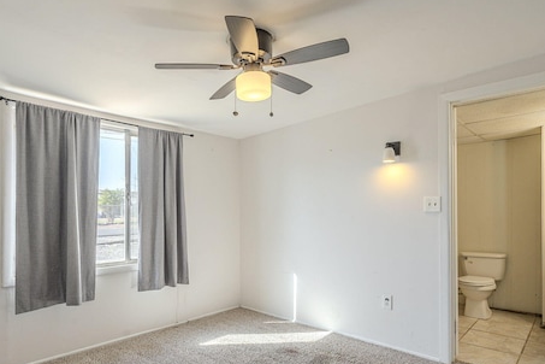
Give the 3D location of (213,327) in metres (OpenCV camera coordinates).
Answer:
(-0.66, 1.62, 3.62)

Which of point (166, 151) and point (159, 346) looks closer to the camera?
point (159, 346)

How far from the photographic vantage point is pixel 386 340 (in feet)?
10.2

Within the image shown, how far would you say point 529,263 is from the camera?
4250 mm

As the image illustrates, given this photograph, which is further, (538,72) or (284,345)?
(284,345)

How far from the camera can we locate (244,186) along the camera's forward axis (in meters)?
4.55

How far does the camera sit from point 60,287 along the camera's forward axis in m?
2.81

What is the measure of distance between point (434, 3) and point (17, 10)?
2.12m

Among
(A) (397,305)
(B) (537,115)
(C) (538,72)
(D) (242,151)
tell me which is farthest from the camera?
(D) (242,151)

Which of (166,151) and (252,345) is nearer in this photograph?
(252,345)

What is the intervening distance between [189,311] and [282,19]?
3306mm

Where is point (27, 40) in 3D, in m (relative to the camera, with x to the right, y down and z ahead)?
(-1.47, -0.84, 1.99)

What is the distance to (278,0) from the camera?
1.73 metres

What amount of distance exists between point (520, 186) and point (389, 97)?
2.49 meters

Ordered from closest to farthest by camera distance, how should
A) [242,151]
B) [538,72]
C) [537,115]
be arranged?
[538,72] < [537,115] < [242,151]

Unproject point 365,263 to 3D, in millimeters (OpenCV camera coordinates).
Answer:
(896, 802, 3304)

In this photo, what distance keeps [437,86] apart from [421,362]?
229 cm

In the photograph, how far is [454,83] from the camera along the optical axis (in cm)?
285

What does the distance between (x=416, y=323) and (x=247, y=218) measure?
2.36 meters

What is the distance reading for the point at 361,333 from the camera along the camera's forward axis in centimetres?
328

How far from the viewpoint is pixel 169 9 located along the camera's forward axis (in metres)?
1.75

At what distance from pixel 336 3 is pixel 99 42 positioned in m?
1.40

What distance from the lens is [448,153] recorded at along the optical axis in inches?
112
